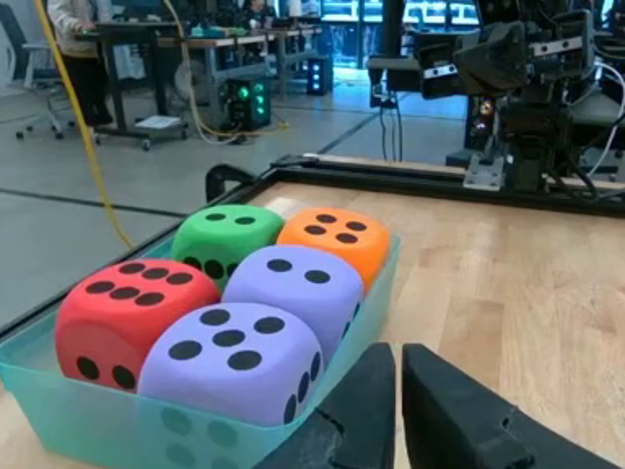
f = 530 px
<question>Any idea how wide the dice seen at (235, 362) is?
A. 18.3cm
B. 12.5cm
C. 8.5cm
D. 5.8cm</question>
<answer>C</answer>
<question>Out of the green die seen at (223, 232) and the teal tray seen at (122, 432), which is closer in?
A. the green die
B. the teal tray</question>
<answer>B</answer>
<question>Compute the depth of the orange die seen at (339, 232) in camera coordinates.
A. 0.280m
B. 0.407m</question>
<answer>B</answer>
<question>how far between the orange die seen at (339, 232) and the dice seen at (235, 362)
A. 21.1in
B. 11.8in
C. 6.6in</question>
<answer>C</answer>
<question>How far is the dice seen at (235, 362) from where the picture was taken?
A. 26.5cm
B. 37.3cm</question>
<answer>A</answer>
